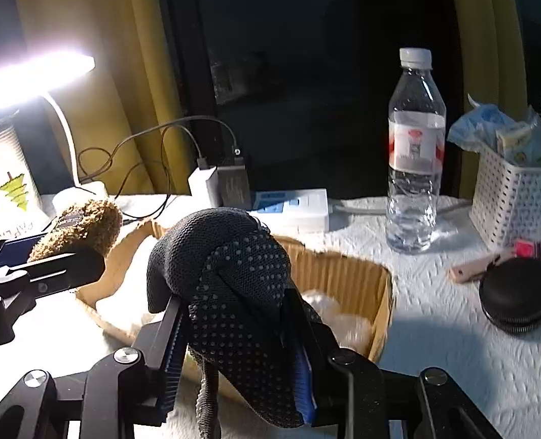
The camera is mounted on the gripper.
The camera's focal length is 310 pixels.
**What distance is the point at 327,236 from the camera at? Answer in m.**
0.387 meters

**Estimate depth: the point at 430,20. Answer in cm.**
65.0 centimeters

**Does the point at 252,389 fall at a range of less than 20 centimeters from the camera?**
Yes

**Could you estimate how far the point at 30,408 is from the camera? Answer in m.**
0.045 meters

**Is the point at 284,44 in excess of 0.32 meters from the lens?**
Yes

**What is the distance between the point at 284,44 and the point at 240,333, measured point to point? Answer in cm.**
77.7 centimeters

